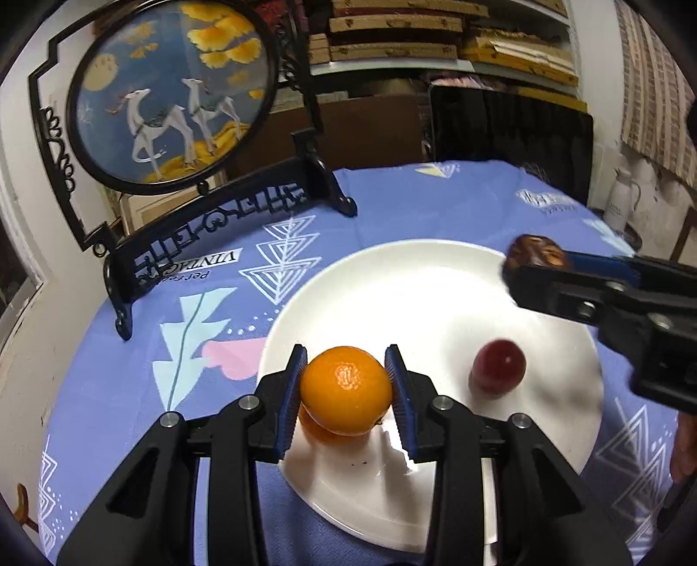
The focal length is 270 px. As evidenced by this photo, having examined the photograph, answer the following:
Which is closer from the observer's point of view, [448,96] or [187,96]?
[187,96]

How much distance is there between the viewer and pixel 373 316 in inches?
9.08

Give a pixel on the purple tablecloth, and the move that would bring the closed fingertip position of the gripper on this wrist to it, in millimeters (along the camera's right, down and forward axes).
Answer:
(435,204), offset (142, -162, 256)

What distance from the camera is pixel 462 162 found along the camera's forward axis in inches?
20.67

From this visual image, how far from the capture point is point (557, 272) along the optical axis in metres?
0.076

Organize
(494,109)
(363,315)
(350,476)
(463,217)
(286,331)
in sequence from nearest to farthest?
(350,476), (286,331), (363,315), (463,217), (494,109)

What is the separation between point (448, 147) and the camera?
91.6 centimetres

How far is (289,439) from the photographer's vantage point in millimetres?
73

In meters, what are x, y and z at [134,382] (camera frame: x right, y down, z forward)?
(-0.226, 0.104, 0.208)

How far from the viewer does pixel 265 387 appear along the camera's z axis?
0.288 feet

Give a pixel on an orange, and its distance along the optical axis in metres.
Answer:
[346, 389], 0.090 metres

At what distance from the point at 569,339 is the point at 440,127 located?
98.7cm

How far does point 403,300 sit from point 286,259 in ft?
0.535

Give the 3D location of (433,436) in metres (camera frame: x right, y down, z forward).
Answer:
(0.026, 0.044, 0.067)

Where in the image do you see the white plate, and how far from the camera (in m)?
(435, 278), 0.246 m

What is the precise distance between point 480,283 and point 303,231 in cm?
25.3

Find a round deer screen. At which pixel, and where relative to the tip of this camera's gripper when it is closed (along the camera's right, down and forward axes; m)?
[174, 91], offset (-0.217, -0.283, 0.088)

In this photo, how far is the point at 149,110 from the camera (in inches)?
8.42

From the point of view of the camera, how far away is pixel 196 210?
0.324 metres

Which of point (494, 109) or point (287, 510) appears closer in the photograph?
point (287, 510)

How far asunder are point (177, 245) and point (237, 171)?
2.716 feet
